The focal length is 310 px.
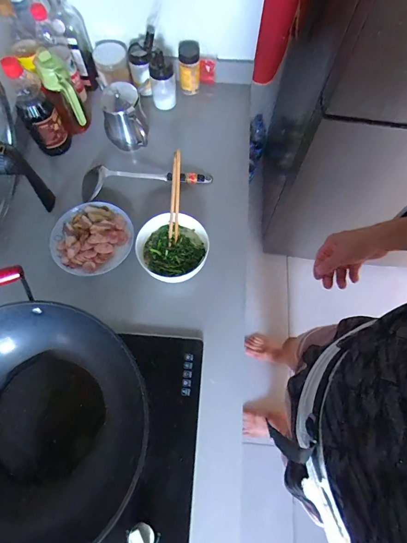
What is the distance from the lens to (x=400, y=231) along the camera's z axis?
19.62 inches

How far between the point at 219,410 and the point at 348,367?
971 mm

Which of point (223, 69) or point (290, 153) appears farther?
point (290, 153)

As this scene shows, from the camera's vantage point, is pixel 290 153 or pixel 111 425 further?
pixel 290 153

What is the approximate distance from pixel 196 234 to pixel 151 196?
177mm

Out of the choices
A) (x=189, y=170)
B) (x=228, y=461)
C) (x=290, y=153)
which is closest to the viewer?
(x=189, y=170)

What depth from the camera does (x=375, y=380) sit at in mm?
293

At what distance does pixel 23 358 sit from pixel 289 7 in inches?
35.18

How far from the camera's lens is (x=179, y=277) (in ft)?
2.005

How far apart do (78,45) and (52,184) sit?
33.0 cm

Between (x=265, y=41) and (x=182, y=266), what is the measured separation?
27.86 inches

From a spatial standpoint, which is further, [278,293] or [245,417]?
[278,293]

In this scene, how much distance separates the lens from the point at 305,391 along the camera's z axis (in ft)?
1.512

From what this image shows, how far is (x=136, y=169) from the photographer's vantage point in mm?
854

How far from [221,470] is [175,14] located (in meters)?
1.461

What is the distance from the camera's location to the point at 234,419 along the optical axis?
3.906 ft

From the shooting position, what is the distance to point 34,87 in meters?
0.636

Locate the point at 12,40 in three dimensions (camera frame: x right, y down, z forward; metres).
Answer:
(-0.417, -0.502, 0.680)

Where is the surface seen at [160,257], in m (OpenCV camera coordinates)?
(-0.089, -0.029, 0.642)

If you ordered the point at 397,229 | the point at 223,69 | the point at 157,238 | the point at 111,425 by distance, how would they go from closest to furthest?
the point at 397,229
the point at 111,425
the point at 157,238
the point at 223,69

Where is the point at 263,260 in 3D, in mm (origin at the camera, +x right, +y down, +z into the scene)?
(274, -52, 1430)

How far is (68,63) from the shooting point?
743 mm

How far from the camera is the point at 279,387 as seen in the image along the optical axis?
1254 mm
